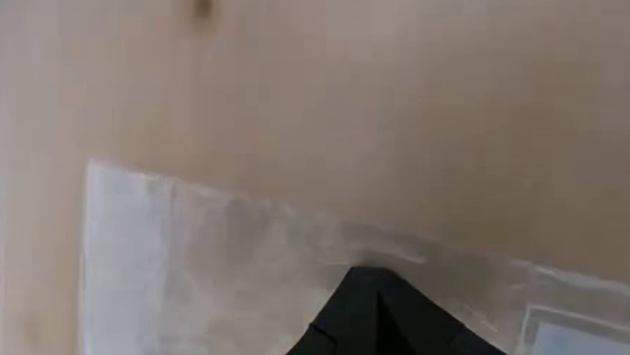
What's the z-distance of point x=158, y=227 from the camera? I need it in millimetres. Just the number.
104

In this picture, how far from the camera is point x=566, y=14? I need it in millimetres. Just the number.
72

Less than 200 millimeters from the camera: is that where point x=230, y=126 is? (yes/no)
Yes.

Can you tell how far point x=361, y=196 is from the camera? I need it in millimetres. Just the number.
86

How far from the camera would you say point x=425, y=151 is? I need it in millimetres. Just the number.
81

